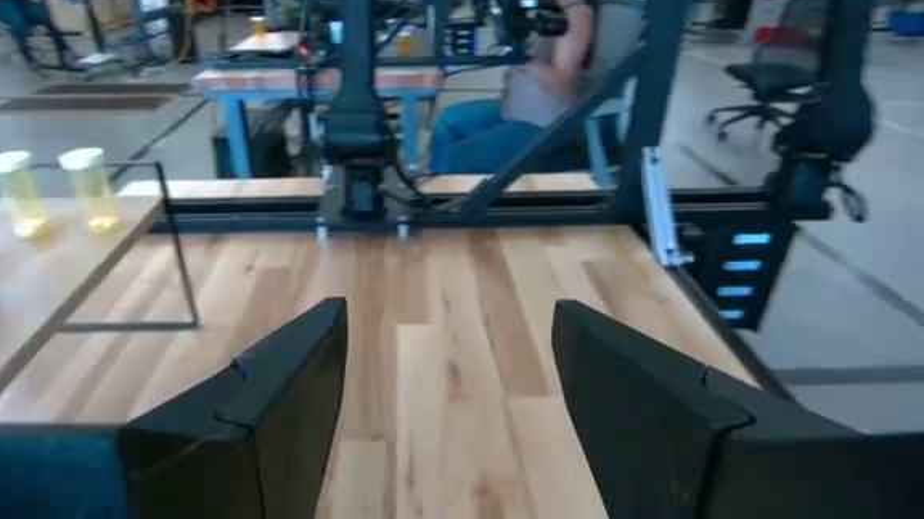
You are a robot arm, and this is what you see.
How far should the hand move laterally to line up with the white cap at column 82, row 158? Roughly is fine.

26 centimetres left

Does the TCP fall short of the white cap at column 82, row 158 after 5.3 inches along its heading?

yes

